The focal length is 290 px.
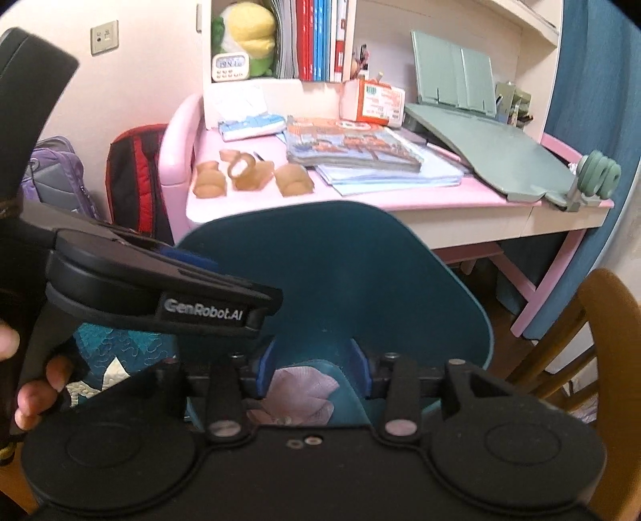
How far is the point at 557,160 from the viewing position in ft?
1.94

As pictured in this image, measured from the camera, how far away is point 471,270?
1.35 meters

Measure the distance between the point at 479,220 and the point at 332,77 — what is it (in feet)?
1.34

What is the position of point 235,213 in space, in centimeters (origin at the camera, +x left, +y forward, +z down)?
(7.9, 29.1, -6.0)

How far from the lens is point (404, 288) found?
30.4 centimetres

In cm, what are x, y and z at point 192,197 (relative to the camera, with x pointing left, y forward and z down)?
(13.4, 30.6, -8.3)

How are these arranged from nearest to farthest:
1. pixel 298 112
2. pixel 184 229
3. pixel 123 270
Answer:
pixel 123 270
pixel 184 229
pixel 298 112

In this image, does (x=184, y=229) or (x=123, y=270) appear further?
(x=184, y=229)

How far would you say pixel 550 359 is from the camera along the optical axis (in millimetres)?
327

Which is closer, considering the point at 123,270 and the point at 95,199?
the point at 123,270

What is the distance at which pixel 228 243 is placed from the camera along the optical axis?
284 mm

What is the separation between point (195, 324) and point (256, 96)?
532 millimetres

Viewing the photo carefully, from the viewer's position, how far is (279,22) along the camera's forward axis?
0.45 m

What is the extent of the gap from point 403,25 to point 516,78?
55.2 centimetres

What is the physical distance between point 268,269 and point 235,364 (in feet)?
0.77

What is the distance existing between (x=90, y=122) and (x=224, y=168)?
620mm

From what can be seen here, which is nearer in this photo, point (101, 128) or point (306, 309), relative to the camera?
point (306, 309)

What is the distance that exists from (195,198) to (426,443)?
32.1 cm

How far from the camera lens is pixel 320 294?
1.225ft

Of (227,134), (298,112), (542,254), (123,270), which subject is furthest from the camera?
(542,254)

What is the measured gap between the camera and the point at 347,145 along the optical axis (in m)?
0.41

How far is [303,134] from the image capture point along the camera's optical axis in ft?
1.45

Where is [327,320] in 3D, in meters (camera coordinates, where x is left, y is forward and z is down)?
(-0.018, 0.398, 0.064)
